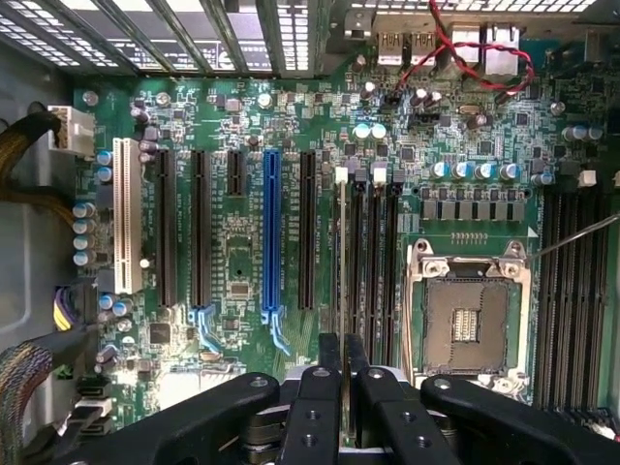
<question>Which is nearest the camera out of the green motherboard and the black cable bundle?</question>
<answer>the black cable bundle</answer>
